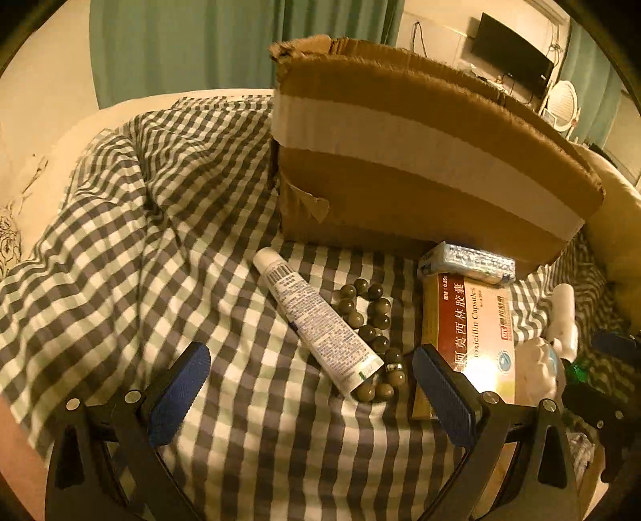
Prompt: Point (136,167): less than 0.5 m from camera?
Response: yes

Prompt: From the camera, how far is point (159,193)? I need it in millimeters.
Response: 174 mm from the camera.

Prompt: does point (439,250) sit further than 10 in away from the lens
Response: no

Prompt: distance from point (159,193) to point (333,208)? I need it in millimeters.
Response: About 150 mm, straight-line.

